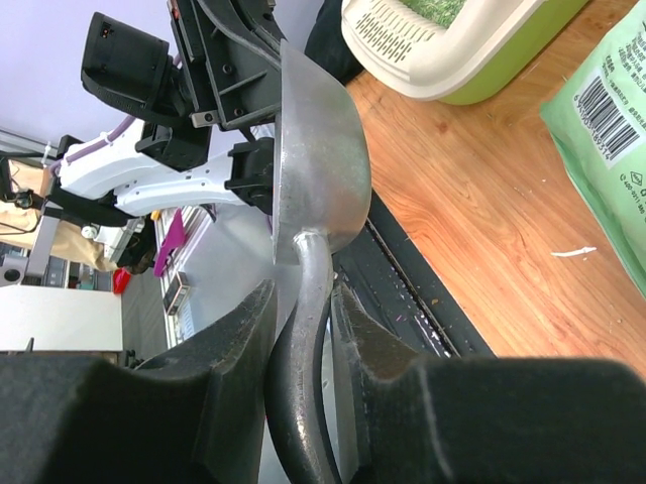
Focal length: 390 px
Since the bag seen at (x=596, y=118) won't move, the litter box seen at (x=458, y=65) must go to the right in the image to meet it.
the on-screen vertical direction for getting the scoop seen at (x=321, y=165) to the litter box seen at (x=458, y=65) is up
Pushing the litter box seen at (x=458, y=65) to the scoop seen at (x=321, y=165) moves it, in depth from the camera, closer
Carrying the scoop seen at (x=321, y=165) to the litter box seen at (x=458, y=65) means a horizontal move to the right in the frame.
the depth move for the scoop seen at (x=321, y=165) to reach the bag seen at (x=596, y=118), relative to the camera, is farther
